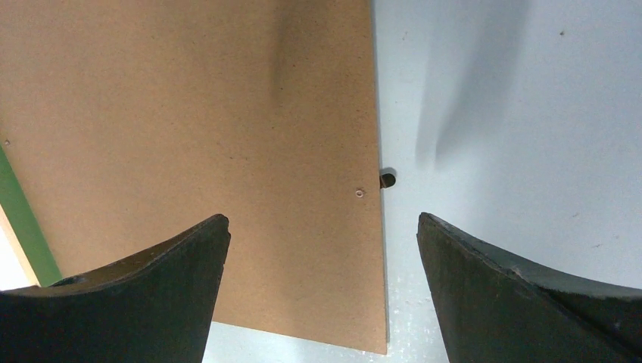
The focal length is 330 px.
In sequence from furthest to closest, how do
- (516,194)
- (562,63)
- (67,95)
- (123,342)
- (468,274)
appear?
(67,95), (516,194), (562,63), (468,274), (123,342)

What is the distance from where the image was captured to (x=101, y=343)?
6.5 cm

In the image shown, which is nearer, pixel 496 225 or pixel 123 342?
pixel 123 342

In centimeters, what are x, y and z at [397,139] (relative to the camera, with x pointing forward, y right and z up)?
(16.0, 3.6, 2.1)

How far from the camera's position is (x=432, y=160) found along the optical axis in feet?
0.517

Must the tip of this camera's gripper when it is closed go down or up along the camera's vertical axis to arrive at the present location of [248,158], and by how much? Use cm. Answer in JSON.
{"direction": "up", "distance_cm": 3.1}

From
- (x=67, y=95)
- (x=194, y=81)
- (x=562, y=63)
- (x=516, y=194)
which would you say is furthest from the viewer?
(x=67, y=95)

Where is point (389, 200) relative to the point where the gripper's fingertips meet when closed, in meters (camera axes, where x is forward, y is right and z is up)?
(0.023, 0.035, 0.008)

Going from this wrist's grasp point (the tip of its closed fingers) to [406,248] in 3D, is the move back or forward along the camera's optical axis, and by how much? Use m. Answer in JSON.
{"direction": "forward", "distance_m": 0.030}

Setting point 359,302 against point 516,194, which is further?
point 359,302

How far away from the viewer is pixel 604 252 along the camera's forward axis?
147mm

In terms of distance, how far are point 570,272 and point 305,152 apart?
5.65 inches

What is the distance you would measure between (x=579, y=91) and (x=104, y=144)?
0.272m

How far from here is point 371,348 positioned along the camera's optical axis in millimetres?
213

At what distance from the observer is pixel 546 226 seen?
151mm

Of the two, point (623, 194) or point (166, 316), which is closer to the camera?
point (166, 316)

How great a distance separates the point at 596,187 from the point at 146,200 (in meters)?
0.260

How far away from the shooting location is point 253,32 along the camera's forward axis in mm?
161

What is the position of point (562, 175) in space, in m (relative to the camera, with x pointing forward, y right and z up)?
(0.141, 0.105, 0.003)

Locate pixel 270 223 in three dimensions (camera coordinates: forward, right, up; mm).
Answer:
(201, -33, -25)

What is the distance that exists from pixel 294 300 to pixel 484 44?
183 mm

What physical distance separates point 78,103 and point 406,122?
216mm

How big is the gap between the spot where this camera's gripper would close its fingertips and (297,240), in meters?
0.056

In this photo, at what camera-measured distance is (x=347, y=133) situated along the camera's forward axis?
16.4 cm

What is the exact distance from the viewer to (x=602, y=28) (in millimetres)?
119

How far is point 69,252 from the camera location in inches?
11.28

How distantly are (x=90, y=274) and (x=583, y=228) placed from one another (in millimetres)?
189
